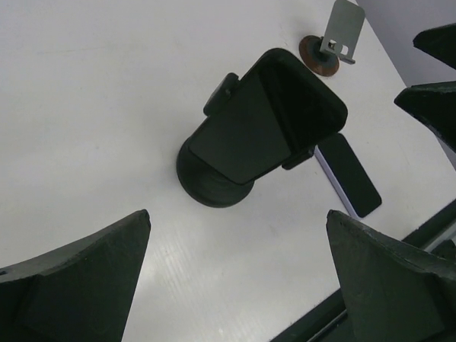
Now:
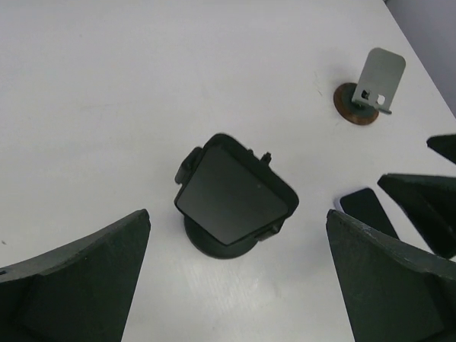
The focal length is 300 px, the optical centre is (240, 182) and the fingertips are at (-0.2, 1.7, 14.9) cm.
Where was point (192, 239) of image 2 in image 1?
[190, 190]
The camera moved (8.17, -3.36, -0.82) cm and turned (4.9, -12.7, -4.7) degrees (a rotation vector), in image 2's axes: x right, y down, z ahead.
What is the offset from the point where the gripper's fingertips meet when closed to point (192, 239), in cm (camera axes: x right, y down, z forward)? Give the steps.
Match in image 1: (190, 190)
Lens distortion: small
Without the rotation = (190, 190) rotated by (-4.9, 12.7, 4.7) degrees = (255, 214)
Disparity in x = 255 - 192 = 63 px
Pixels from centre = 255 - 240 = 15 px
Depth = (focal length × move right - pixels from centre × move ahead) / disparity = (300 × 8.17 - 15 × (-0.82)) / 63 = (2451 - (-12.3)) / 63 = 2463.3 / 63 = 39.1 cm
Right of the camera = (x - centre x) × depth / focal length = (192 - 240) × 39.1 / 300 = -6.3 cm
Down from the camera = (y - centre y) × depth / focal length = (239 - 182) × 39.1 / 300 = 7.4 cm
From the fingertips = (right, down, depth) - fingertips = (-6.3, 7.4, 39.1) - (-0.2, 1.7, 14.9) = (-6.1, 5.7, 24.2) cm
Is that point where the fingertips would close? no
